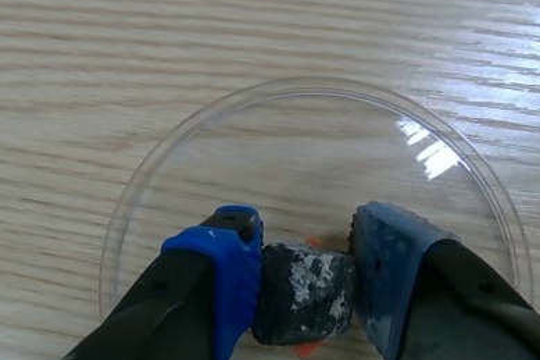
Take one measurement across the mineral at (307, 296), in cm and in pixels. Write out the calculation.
Actual size ≈ 2.2 cm
Edge pixels: (260, 293), (351, 300)
Size in pixels = √((351 − 260)² + (300 − 293)²) = 91 px
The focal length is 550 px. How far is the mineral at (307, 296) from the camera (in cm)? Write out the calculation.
Depth = focal length × actual size / size in pixels = 550 × 2.2 / 91 = 13.3 cm
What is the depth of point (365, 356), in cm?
12.5
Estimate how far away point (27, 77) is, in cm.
13.5
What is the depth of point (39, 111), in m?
0.13
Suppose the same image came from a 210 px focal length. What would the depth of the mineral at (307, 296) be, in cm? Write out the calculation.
Depth = focal length × actual size / size in pixels = 210 × 2.2 / 91 = 5.1 cm
